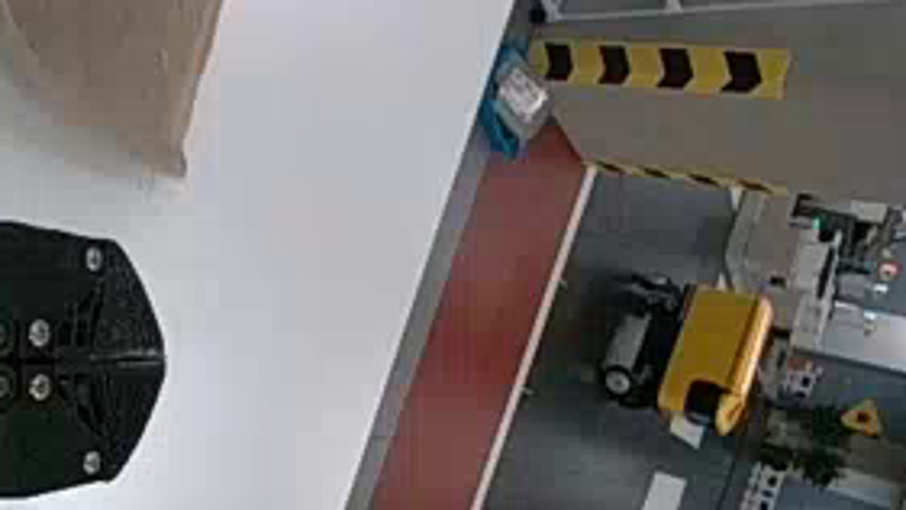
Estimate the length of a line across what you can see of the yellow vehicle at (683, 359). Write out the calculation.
True size: about 69.5 cm
Edge pixels: (668, 410), (704, 290)
Size in pixels = sqrt((704 - 668)^2 + (410 - 290)^2) = 125 px
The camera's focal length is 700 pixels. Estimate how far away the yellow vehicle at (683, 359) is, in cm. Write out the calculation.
Depth = focal length * true size / size in pixels = 700 * 69.5 / 125 = 389.2 cm
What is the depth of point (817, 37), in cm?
186.6
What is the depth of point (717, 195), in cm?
532.1
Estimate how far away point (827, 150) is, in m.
2.163
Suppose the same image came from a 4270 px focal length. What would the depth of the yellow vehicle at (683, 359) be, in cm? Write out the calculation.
Depth = focal length * true size / size in pixels = 4270 * 69.5 / 125 = 2374.1 cm
